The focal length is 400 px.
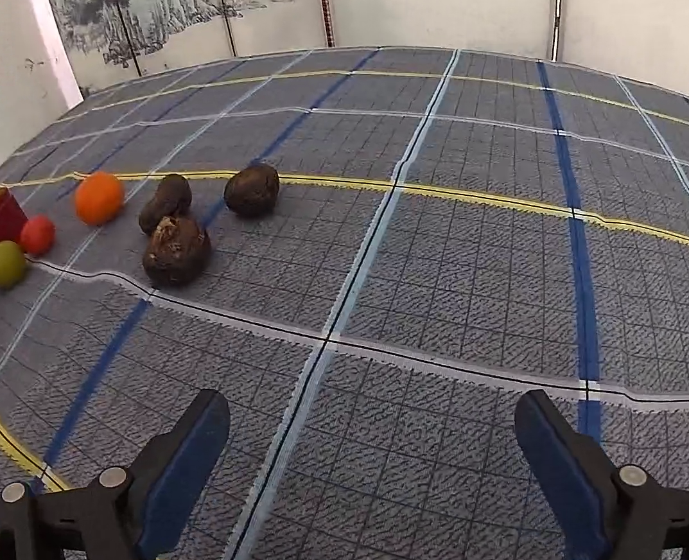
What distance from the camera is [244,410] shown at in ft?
0.466

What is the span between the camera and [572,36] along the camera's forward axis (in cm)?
57.1

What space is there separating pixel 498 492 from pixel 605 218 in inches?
6.44

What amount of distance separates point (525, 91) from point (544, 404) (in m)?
0.332

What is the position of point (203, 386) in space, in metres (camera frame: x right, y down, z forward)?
(-0.058, 0.043, 0.151)

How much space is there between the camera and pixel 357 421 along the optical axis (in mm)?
133

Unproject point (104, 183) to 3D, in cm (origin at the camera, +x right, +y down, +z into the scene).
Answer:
(-17.4, -7.0, 24.2)

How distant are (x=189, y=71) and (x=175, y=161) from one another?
0.370 meters

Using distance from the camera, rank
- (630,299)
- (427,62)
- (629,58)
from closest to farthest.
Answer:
(630,299) < (427,62) < (629,58)

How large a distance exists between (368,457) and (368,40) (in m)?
0.871

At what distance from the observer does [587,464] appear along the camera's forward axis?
0.219 feet

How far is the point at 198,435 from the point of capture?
0.088 m

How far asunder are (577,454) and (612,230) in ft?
0.524

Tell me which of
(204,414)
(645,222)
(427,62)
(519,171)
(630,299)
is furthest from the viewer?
(427,62)

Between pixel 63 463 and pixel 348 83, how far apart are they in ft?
1.279

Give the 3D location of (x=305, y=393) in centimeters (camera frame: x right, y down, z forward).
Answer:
(-1.5, 4.2, 14.3)

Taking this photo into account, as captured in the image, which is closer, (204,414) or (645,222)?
(204,414)

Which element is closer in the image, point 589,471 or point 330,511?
point 589,471

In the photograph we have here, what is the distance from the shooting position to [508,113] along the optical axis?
285mm

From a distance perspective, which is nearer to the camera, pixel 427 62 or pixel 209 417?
pixel 209 417

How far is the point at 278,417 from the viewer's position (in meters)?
0.138

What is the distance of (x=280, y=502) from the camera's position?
116mm

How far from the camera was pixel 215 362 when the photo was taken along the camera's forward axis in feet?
0.521
